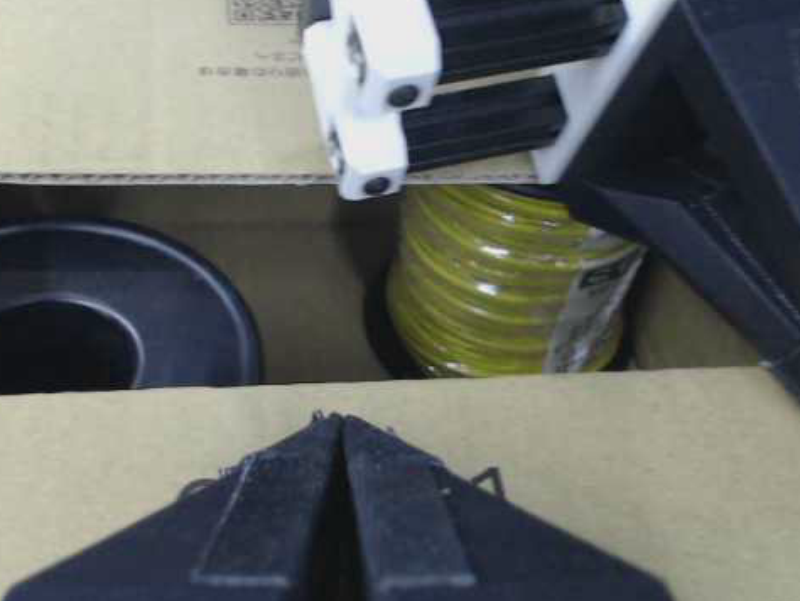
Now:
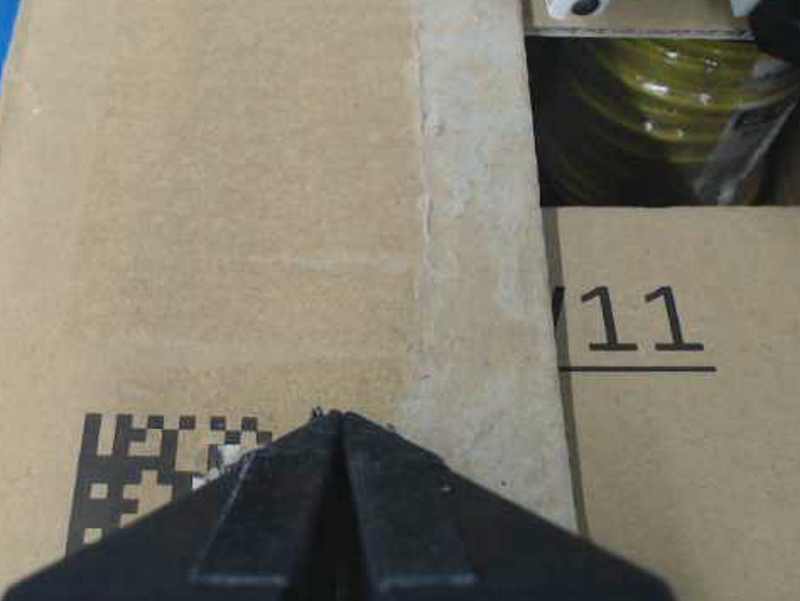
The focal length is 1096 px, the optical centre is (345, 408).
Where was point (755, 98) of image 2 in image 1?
[596, 257]
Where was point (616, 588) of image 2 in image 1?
on the gripper
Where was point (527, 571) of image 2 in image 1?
on the gripper
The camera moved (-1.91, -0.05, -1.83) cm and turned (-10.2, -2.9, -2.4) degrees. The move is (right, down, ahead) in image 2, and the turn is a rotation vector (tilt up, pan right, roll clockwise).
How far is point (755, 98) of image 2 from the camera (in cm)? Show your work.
Match in image 1: (596, 257)
Lens distortion: small
With the camera's turn undone = (596, 257) rotated by (10.2, 2.9, 2.4) degrees = (678, 60)
Disparity in x = 678 - 755 = -77 px
Pixels from centre = 678 - 345 = 333 px
Depth = (focal length · move right - pixels from centre · move ahead) / disparity = (1096 · (-1.91) - 333 · (-1.83)) / (-77) = (-2093.36 - (-609.39)) / (-77) = -1483.97 / (-77) = 19.3 cm
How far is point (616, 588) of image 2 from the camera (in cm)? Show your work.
Match in image 1: it moves with the camera, so can't triangulate
Estimated depth ≈ 8.3 cm
